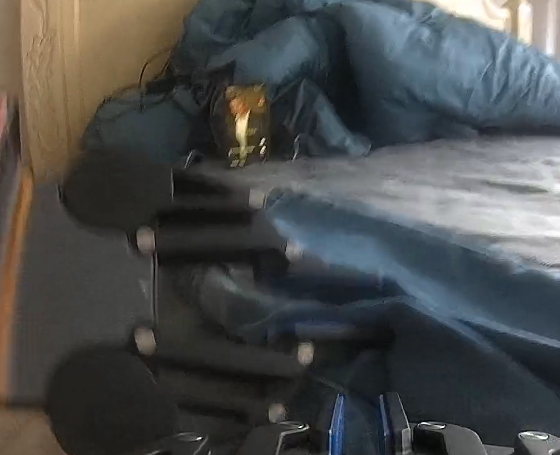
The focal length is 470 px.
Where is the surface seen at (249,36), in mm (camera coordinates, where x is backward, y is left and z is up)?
(-975, 79, 423)

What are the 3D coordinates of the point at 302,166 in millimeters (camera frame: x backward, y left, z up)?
(-723, -33, 95)

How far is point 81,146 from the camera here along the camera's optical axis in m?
1.02

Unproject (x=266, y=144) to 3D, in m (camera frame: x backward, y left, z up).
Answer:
(-0.778, 0.024, 0.139)

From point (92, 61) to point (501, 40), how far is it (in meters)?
0.98

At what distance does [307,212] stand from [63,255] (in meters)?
0.25

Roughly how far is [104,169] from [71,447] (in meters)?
0.11

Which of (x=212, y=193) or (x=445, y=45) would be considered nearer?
(x=212, y=193)

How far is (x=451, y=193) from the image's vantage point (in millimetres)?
568

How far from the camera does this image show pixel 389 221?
0.34m

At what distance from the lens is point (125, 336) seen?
0.16 meters

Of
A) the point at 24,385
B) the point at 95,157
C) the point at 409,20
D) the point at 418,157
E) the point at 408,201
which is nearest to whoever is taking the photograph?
the point at 24,385

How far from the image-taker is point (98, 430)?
0.443 feet

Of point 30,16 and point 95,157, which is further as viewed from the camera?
point 30,16

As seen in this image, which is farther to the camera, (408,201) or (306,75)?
(306,75)

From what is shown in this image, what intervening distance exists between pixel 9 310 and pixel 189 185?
0.305 feet

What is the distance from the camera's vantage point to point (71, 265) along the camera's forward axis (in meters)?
0.16

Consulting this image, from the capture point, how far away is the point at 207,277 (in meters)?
0.19

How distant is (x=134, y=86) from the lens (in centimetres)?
105.1

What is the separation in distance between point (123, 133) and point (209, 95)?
0.18m

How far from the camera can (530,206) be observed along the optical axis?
0.51m

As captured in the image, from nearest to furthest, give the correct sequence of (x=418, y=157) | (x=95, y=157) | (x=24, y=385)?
1. (x=24, y=385)
2. (x=95, y=157)
3. (x=418, y=157)

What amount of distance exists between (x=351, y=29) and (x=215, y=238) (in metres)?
0.79
